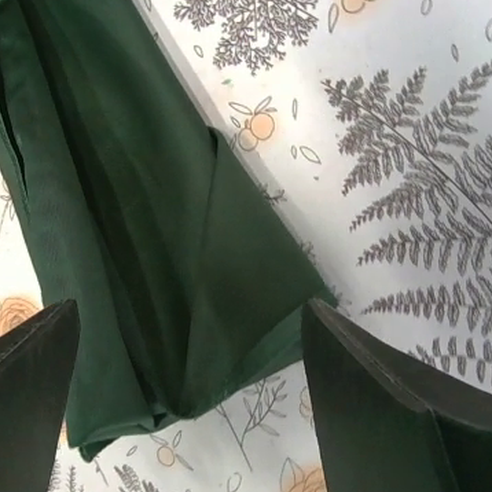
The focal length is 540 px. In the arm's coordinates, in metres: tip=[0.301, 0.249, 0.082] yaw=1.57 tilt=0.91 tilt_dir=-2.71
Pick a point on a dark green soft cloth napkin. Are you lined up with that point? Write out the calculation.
Dark green soft cloth napkin: pixel (147, 227)
Going straight down, the gripper lands at: (259, 286)
Error right in the picture ≈ -0.049 m
Error up in the picture ≈ 0.020 m
Picture right, in the arm's axes = (cos(yaw), sin(yaw)) = (cos(1.57), sin(1.57)) = (0.001, 1.000)
Picture up, in the arm's axes = (-sin(yaw), cos(yaw)) = (-1.000, 0.001)
Move = error right × picture right + error up × picture up = -0.049 × (0.001, 1.000) + 0.020 × (-1.000, 0.001) = (-0.020, -0.049) m
New position = tip + move = (0.301, 0.249) + (-0.020, -0.049) = (0.281, 0.200) m
Distance to move = √((-0.020)² + (-0.049)²) = 0.053 m
Lined up (within 0.02 m)? 0.053 ≥ 0.02, so no
